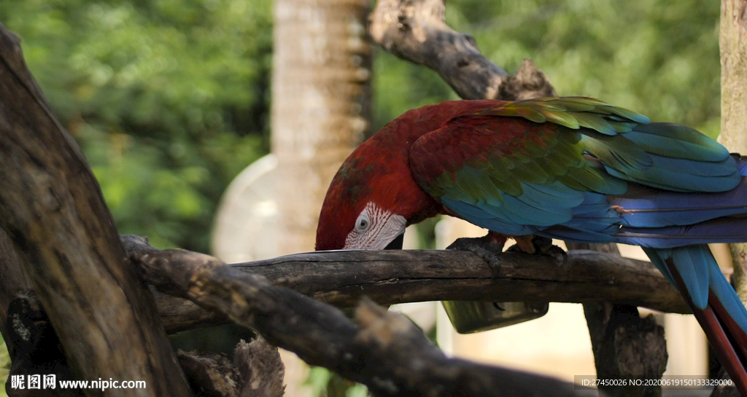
> How long is the green metal object in actual size (cm)? Return JSON.
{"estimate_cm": 11.0}
